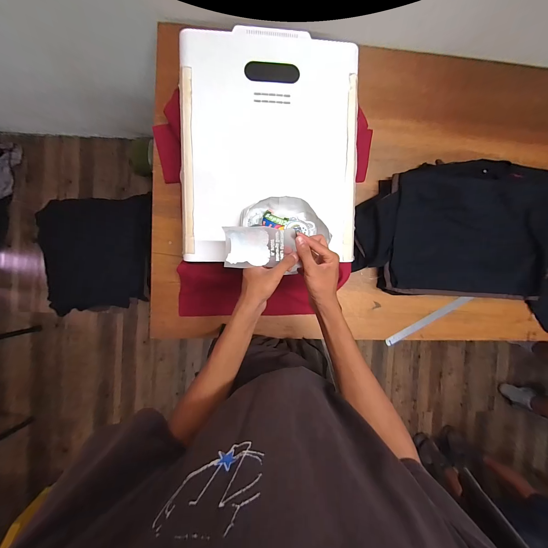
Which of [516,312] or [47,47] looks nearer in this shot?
[516,312]

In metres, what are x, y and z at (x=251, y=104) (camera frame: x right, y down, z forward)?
(-0.050, -0.381, 0.549)

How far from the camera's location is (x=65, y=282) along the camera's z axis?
95.1 cm

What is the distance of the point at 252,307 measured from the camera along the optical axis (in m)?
0.416

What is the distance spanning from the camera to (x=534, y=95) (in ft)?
2.632

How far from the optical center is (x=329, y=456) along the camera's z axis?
10.80 inches

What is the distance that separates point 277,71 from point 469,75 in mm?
662

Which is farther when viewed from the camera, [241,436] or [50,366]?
[50,366]

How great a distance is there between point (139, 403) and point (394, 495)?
5.390 feet

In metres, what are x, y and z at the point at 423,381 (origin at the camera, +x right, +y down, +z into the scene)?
(1.018, 0.737, 1.666)

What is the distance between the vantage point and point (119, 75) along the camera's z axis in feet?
4.157

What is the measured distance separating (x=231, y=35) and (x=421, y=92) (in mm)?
620

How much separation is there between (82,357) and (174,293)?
1188 mm

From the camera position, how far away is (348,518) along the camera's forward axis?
0.687 feet

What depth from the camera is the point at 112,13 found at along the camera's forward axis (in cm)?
112.4

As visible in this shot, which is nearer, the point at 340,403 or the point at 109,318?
the point at 340,403

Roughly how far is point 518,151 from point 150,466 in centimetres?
124.1

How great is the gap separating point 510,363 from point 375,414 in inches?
78.39

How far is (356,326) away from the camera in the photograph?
2.573 ft

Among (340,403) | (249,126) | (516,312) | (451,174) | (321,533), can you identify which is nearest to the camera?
(321,533)

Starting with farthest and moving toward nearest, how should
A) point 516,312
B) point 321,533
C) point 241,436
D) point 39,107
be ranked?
point 39,107
point 516,312
point 241,436
point 321,533

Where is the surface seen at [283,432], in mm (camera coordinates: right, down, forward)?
(11, 184, 283)

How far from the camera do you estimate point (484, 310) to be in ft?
2.641
